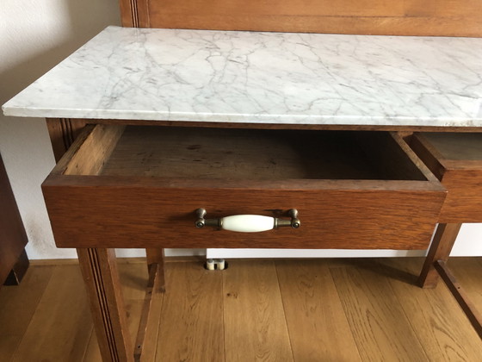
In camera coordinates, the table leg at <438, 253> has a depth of 126.3 cm.
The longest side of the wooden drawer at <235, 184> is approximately 47.3 cm.
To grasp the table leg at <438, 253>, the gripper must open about 4.0 cm.
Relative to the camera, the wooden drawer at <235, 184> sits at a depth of 74.4 cm.
